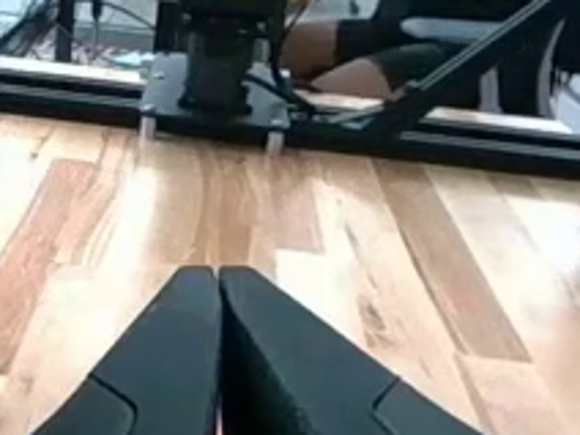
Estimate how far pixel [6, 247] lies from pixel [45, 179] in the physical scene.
11.1 centimetres.
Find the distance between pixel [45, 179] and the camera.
62.1 centimetres.
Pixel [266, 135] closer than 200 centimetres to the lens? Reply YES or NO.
YES.
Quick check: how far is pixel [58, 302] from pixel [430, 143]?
40.4 centimetres.
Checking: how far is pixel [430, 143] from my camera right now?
77.9 centimetres.
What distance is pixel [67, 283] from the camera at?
49.5 centimetres.
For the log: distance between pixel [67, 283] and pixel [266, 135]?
29.7 centimetres.
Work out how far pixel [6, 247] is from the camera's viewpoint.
52.0 centimetres.
